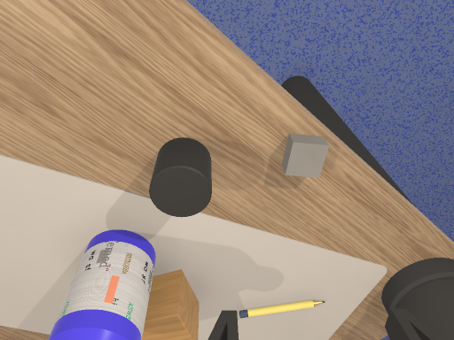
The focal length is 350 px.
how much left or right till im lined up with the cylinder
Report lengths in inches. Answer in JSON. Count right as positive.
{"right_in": -2}
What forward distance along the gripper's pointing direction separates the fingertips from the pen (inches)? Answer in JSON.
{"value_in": 7}
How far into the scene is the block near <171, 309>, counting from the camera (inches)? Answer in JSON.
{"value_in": 12}
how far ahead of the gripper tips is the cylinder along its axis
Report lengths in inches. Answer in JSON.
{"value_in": 5}
